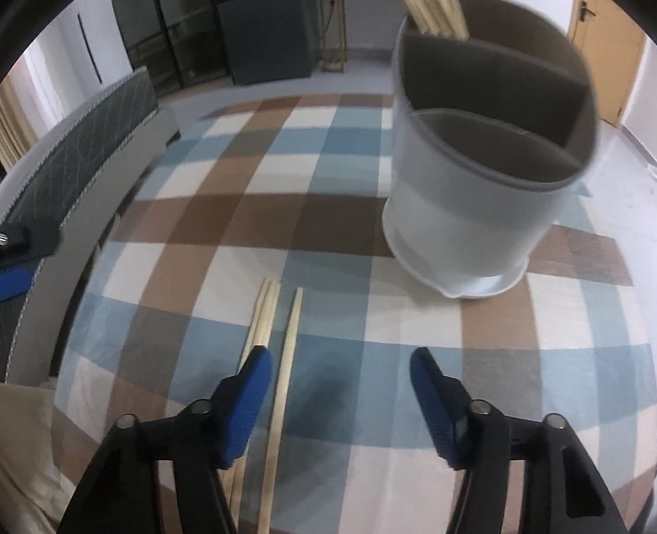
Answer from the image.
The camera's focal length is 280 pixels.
Give me the range from the camera to the spot at [352, 215].
A. 13 cm
B. 22 cm
Answer:
B
Tell me if the spot at [268, 416] is beyond 10 cm from the camera.
A. Yes
B. No
Answer:
A
What depth would a depth sensor at the camera report for the spot at [503, 267]?
A. 22 cm
B. 14 cm
C. 36 cm
D. 8 cm
Answer:
B
What depth would a depth sensor at the camera report for the spot at [377, 86]?
A. 171 cm
B. 120 cm
Answer:
B
